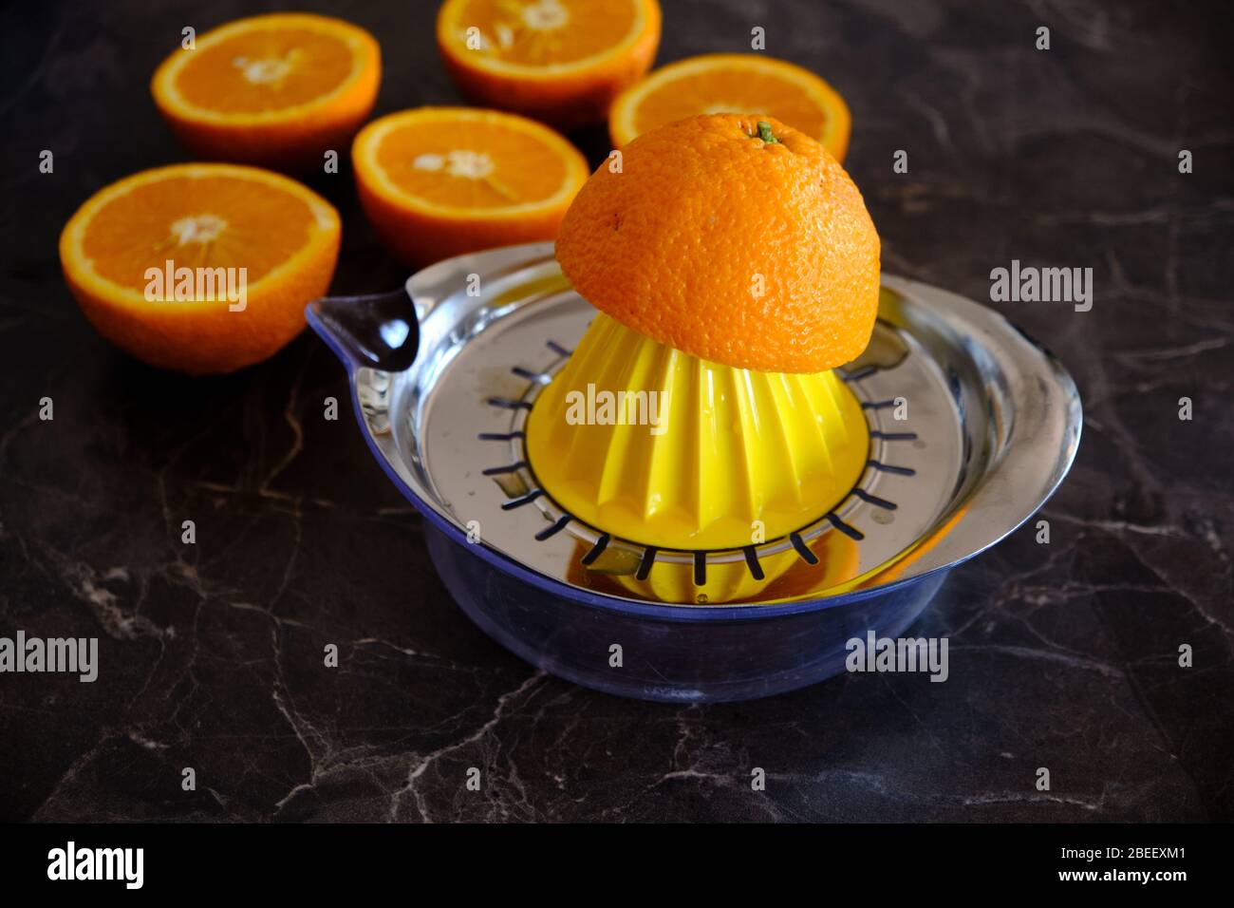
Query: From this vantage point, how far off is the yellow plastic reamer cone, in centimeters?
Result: 46.5 cm
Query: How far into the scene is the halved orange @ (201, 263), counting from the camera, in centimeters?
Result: 53.5 cm
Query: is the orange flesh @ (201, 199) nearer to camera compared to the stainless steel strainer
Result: nope
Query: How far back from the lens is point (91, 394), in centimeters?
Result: 54.5 cm
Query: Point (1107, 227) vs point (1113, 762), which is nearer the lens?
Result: point (1113, 762)
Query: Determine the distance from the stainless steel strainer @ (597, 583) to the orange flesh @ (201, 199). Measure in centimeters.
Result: 18.4 cm
